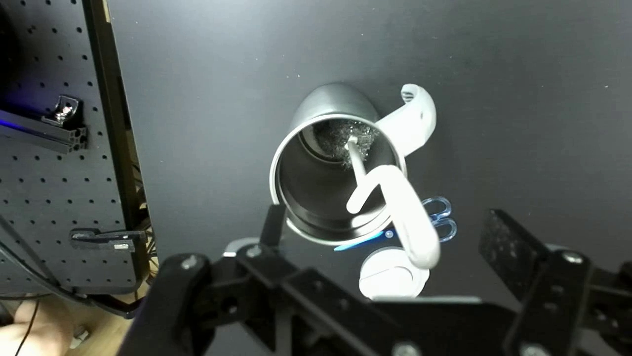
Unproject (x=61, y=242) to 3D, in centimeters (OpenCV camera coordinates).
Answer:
(-35.5, 8.6, 50.4)

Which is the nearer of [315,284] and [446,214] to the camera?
[315,284]

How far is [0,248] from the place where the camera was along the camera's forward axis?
0.49m

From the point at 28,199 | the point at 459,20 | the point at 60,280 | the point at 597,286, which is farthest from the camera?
the point at 60,280

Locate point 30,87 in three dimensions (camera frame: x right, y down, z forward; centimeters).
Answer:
(-35.0, -11.3, 44.2)

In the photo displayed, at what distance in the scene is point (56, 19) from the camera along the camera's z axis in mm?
417

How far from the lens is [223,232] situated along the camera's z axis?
49.4cm

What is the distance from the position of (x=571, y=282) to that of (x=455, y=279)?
440 mm

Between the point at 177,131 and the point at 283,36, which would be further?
the point at 177,131

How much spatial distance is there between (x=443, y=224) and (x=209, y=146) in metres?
0.32

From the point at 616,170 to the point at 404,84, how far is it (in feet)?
0.94

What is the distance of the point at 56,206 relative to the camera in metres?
0.49

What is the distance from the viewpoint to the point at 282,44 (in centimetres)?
41.7

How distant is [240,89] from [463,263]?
0.37 m

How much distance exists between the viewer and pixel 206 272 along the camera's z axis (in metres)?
0.10

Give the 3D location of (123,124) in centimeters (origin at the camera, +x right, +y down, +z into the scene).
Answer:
(-25.6, -7.3, 47.8)

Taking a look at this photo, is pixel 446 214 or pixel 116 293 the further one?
pixel 116 293

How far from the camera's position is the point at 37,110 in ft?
1.48

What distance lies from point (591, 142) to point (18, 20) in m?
0.69

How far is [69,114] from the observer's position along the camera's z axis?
43.6cm

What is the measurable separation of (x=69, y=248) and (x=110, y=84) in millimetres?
238

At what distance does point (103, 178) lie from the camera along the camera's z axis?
472 mm

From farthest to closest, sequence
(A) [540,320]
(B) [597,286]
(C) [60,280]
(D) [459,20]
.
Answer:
(C) [60,280]
(D) [459,20]
(B) [597,286]
(A) [540,320]
